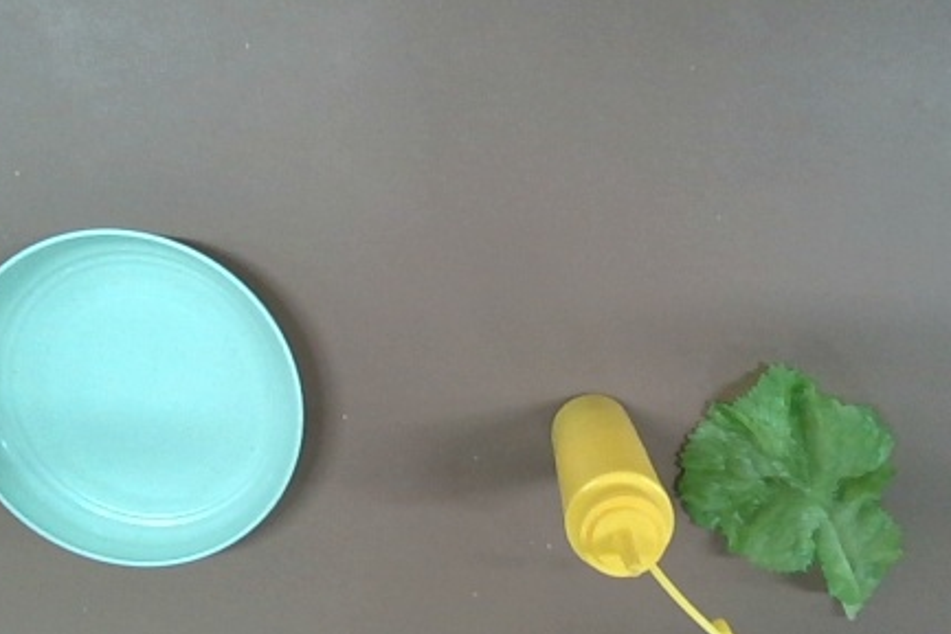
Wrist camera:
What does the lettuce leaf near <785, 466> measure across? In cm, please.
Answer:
About 14.3 cm
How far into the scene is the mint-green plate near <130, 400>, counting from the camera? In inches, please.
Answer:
About 19.4 in
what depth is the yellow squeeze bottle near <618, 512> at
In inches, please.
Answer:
About 14.2 in
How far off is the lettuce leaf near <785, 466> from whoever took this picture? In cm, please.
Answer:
About 49.9 cm
